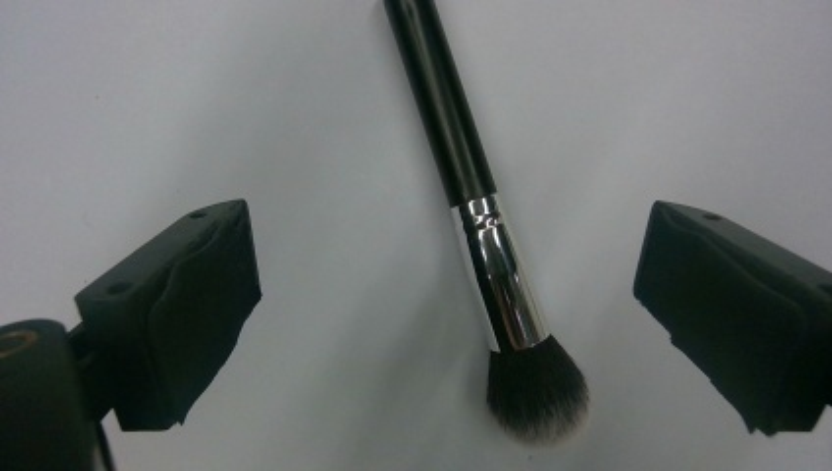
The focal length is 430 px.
[INFO] width of the shiny silver ferrule (centimeters): 1.7
[INFO] the shiny silver ferrule actual length (centimeters): 5.2
[INFO] the makeup brush distance from viewpoint (centimeters): 13.8
[INFO] the black handle seen at (426,42) distance to camera (centimeters): 14.0
